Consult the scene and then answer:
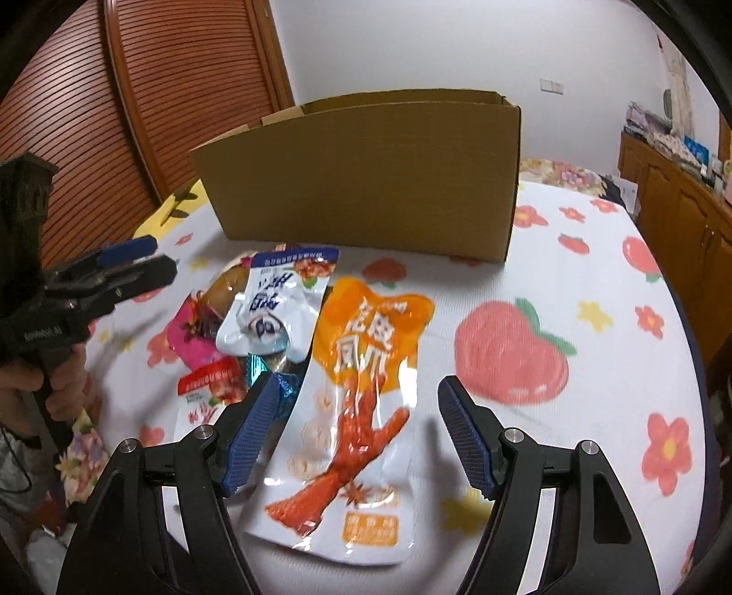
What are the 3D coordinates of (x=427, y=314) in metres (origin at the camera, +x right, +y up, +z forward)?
(0.043, -0.007, 0.174)

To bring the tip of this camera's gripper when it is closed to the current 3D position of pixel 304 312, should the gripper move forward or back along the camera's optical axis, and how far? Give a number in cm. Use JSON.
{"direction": "forward", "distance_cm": 2.6}

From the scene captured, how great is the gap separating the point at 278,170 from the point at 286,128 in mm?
42

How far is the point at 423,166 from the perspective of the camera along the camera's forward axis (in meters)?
0.170

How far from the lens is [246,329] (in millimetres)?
149

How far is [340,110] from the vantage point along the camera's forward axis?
157 mm

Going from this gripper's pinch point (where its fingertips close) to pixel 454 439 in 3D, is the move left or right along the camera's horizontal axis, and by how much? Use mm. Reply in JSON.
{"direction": "right", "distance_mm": 36}

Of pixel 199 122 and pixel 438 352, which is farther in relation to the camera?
pixel 199 122

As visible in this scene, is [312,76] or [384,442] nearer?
[384,442]

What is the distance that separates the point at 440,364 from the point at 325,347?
66 mm

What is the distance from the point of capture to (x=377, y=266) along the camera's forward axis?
0.225 meters

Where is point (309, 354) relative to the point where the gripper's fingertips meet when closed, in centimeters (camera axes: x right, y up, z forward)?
(-2.7, 1.0, 1.5)

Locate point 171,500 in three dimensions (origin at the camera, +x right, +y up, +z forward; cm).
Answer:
(-11.1, -11.6, 10.8)

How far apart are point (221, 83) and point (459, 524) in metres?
1.272

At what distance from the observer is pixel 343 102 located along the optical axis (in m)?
0.346

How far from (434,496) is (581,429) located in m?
0.086

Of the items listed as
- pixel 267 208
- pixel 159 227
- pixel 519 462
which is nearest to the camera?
pixel 519 462

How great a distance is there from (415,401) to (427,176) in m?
0.143

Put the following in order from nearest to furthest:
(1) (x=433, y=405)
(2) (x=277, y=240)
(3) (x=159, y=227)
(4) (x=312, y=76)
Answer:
1. (1) (x=433, y=405)
2. (2) (x=277, y=240)
3. (3) (x=159, y=227)
4. (4) (x=312, y=76)

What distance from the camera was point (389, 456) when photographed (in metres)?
0.114

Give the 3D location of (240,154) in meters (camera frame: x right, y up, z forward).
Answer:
(-0.106, 0.132, 0.211)

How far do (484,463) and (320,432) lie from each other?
7.2 cm

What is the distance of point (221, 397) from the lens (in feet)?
0.475

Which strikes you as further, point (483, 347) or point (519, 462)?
point (483, 347)

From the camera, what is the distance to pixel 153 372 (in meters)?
0.181

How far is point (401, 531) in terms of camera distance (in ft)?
0.287

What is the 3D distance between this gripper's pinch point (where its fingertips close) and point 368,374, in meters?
0.010
